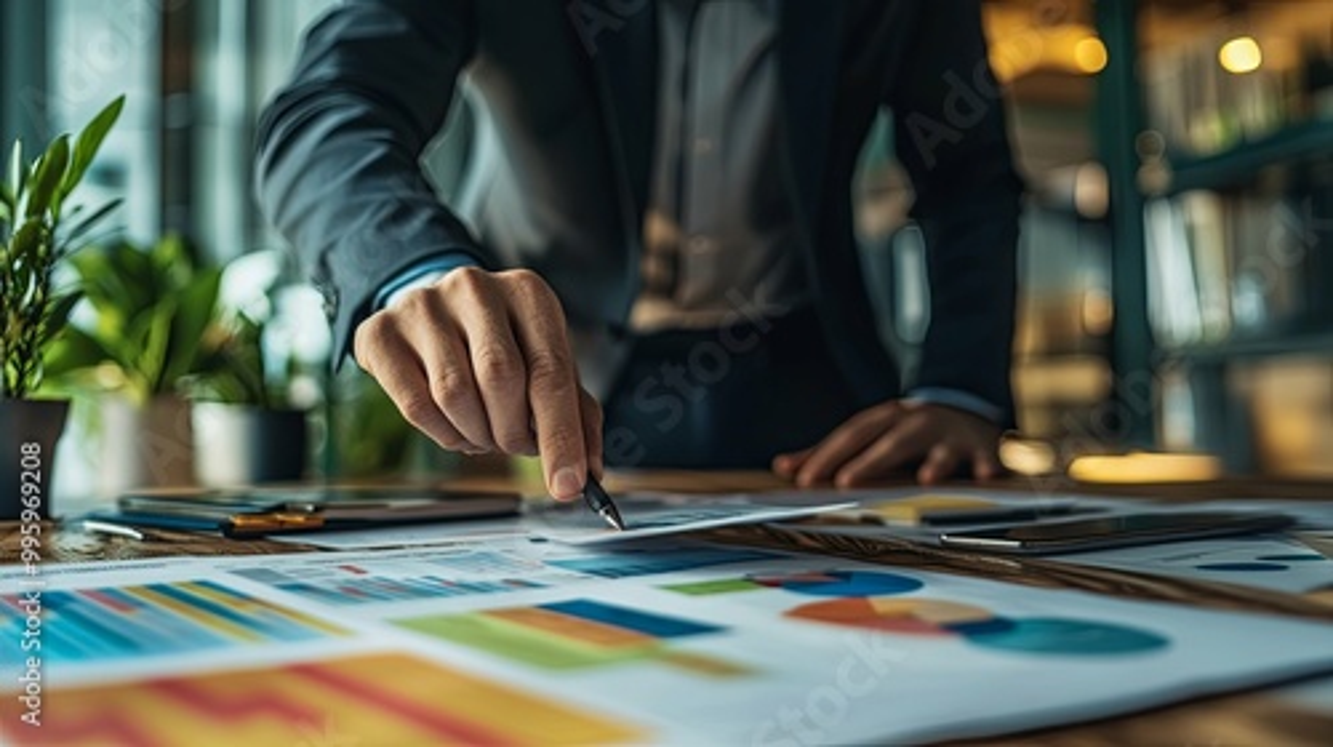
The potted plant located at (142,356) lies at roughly 1.82 meters from the camera.
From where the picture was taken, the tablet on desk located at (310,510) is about 1.00 meters away.
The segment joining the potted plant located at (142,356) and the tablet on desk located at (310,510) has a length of 0.88 meters.
